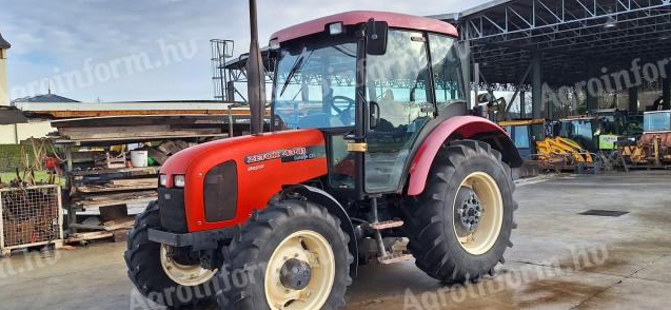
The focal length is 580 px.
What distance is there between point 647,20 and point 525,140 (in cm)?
719

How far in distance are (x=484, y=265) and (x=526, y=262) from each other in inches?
39.7

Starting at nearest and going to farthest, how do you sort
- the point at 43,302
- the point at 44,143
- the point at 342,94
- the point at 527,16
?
1. the point at 342,94
2. the point at 43,302
3. the point at 44,143
4. the point at 527,16

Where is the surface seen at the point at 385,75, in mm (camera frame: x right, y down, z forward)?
(381, -609, 4403)

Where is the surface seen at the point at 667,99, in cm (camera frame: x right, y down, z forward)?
(2002, -334, 3373)

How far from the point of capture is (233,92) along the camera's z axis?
560 cm

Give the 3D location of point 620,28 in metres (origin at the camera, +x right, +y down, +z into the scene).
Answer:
(11.00, -4.86, 21.66)

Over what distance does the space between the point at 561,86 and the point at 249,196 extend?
4754 centimetres

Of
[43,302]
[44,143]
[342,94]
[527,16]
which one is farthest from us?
[527,16]

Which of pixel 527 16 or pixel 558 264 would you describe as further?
pixel 527 16

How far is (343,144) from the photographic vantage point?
14.0 ft

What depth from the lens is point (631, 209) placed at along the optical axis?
8.69 meters

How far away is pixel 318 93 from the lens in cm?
451

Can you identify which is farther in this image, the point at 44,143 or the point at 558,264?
the point at 44,143

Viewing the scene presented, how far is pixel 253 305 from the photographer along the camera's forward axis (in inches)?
133

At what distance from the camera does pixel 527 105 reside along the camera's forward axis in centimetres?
5062

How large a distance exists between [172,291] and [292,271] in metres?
1.38

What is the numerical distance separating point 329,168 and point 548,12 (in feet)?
64.5

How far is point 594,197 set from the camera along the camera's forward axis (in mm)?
10399

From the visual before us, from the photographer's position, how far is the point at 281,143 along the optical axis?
4027 millimetres

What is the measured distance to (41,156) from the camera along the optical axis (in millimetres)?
8717

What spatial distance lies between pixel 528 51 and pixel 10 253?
2623cm

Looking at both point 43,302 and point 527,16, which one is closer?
point 43,302
